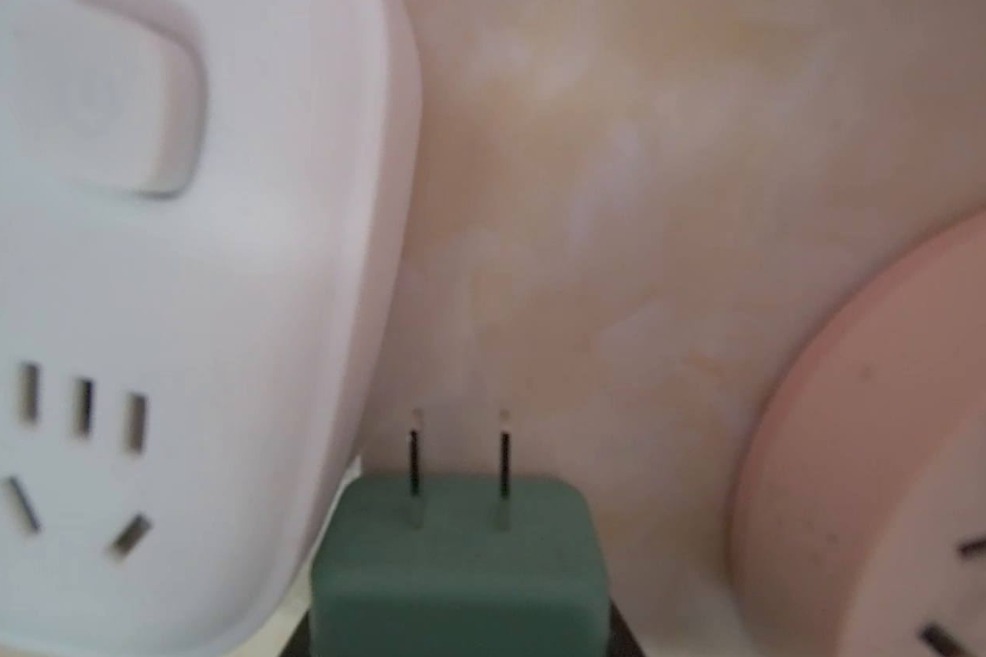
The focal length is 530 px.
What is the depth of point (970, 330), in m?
0.062
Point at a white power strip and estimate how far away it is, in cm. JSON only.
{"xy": [39, 370], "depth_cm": 6.0}
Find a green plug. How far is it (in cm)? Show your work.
Pixel: (459, 577)
Endpoints: (311, 615), (608, 615)
Apparent size = 608 - 311 = 297 px
Physical size: about 3.9 cm
Distance from the camera = focal length * physical size / apparent size = 530 * 3.9 / 297 = 7.0 cm
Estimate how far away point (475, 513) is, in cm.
8.0
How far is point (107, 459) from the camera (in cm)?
6.2
